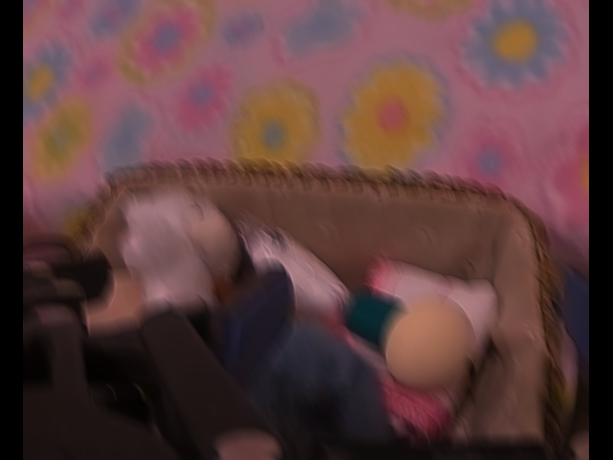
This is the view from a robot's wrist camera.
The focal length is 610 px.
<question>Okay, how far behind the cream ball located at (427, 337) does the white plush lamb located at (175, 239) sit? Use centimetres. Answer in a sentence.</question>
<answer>Measured from the camera, the white plush lamb located at (175, 239) sits behind the cream ball located at (427, 337) by 4.9 centimetres.</answer>
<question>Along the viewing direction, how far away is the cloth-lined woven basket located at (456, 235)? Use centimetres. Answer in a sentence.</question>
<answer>The cloth-lined woven basket located at (456, 235) is at a depth of 28.3 centimetres.</answer>
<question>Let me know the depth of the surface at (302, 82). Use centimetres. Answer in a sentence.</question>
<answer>From the lens, the surface at (302, 82) is about 33.2 centimetres away.</answer>
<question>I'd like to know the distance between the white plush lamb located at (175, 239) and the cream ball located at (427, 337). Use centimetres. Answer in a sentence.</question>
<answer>distance from the white plush lamb located at (175, 239) to the cream ball located at (427, 337) is roughly 12.3 centimetres</answer>
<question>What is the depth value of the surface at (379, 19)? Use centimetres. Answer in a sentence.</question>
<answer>The depth of the surface at (379, 19) is 34.9 centimetres.</answer>
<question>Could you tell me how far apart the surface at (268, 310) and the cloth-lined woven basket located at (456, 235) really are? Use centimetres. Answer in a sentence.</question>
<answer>The Euclidean distance from the surface at (268, 310) to the cloth-lined woven basket located at (456, 235) measures 17.6 centimetres.</answer>
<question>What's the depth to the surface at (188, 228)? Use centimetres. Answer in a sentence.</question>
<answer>The distance from the camera to the surface at (188, 228) is 29.0 centimetres.</answer>
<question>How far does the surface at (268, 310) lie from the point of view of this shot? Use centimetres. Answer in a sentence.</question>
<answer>From the viewpoint of this photo, the surface at (268, 310) is 12.6 centimetres away.</answer>
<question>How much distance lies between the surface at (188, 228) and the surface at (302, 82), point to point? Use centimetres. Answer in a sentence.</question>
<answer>Measured point to point, the surface at (188, 228) and the surface at (302, 82) are 10.6 centimetres apart.</answer>
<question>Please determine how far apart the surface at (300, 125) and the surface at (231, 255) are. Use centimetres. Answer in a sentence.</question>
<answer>The distance of the surface at (300, 125) from the surface at (231, 255) is about 8.0 centimetres.</answer>
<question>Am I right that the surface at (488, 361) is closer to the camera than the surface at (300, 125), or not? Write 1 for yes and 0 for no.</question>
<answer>1</answer>
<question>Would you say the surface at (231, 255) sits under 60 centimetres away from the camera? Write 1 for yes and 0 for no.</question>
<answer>1</answer>
